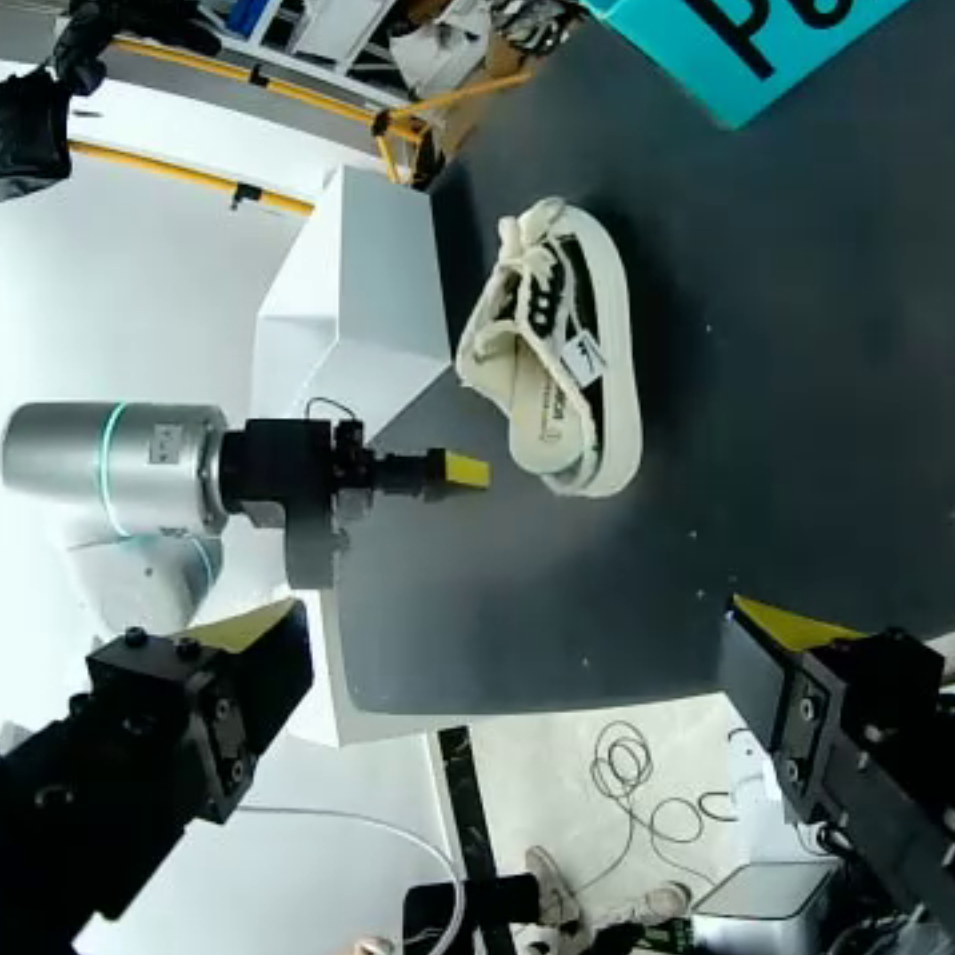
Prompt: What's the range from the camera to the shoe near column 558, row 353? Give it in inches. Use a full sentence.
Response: The estimated depth of the shoe near column 558, row 353 from the camera is 15.4 inches.

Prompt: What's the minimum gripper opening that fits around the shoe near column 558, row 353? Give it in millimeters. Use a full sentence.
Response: The width of the shoe near column 558, row 353 is 138 millimeters.

